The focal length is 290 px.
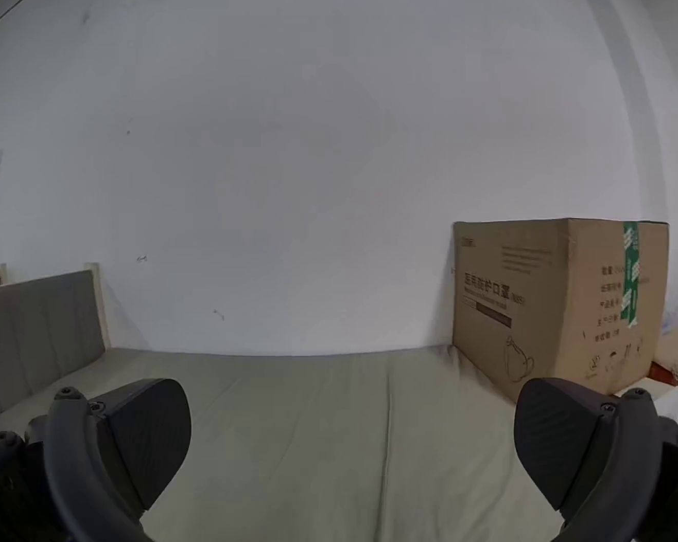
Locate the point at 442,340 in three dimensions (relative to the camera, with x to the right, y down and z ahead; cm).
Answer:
(43.1, 29.7, 115.3)

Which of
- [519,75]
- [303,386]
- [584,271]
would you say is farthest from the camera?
[519,75]

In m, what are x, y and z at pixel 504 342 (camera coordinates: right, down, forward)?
(0.486, 0.221, 0.761)

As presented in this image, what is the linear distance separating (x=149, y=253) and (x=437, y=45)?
4.936 ft

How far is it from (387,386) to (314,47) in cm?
128.3

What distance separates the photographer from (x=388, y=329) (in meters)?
1.13

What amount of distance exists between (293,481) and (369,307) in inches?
28.56

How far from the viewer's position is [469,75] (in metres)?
0.98

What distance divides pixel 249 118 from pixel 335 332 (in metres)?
0.90

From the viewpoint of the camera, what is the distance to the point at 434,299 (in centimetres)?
112.8

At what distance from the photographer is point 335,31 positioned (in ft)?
3.06

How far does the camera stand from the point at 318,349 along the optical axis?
112.5cm

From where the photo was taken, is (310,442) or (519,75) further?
(519,75)

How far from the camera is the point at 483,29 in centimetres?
93.4

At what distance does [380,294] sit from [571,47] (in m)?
1.77

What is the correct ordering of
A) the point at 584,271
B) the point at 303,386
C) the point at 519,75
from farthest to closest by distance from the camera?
1. the point at 519,75
2. the point at 303,386
3. the point at 584,271

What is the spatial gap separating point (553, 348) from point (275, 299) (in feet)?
3.01

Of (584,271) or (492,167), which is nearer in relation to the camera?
(584,271)

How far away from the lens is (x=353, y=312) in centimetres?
111.4

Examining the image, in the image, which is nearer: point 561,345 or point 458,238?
point 561,345

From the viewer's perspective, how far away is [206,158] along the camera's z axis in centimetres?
100.0

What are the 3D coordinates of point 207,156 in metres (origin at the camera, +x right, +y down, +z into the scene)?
(-0.513, -0.435, 0.999)

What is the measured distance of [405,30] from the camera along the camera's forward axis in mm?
939
